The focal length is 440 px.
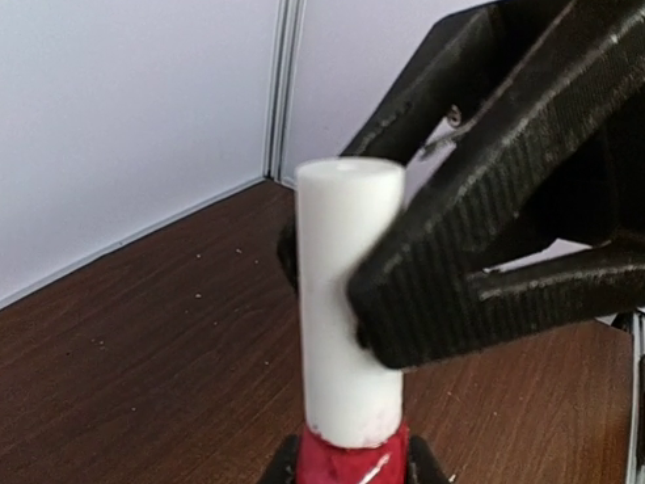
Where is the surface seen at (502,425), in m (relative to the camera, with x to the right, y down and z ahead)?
(0.187, 0.195, 0.411)

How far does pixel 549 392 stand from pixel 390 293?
506 mm

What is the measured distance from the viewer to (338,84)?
0.746 metres

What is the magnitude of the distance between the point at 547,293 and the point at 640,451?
1.627 feet

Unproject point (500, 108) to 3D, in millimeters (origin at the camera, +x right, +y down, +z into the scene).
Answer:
(25, -19, 57)

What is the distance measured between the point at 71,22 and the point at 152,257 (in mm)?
332

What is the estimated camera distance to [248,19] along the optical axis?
0.675 metres

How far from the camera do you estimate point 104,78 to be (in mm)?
505

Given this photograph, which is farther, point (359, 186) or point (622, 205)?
point (622, 205)

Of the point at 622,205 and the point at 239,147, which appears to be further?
the point at 239,147

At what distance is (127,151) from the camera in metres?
0.585

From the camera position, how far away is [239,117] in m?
0.759

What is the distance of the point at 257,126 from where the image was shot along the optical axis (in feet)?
2.649

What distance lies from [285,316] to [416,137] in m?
0.458

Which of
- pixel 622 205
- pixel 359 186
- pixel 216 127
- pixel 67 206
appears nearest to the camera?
pixel 359 186

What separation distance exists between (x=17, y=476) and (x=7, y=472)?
0.012 metres

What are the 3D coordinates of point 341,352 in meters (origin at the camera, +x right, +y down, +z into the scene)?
(0.003, 0.015, 0.061)

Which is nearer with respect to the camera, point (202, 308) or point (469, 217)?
point (469, 217)

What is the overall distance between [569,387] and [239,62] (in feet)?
2.291

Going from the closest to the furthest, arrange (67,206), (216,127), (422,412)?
(422,412)
(67,206)
(216,127)

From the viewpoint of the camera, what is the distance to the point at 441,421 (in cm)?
41.4

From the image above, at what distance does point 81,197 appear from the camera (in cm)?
54.6

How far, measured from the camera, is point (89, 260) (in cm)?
57.0
